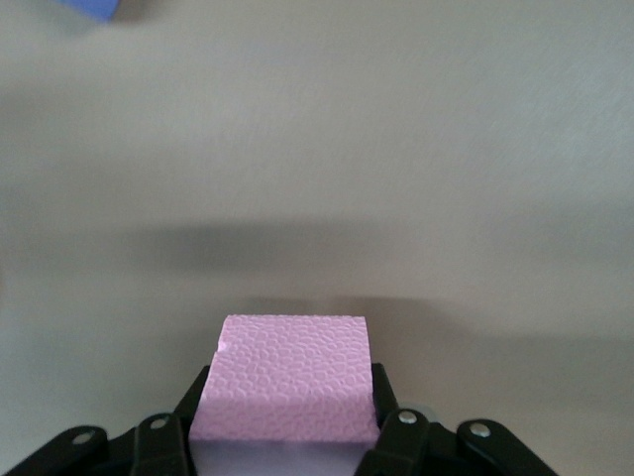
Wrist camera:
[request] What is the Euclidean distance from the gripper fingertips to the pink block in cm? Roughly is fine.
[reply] Roughly 4 cm.
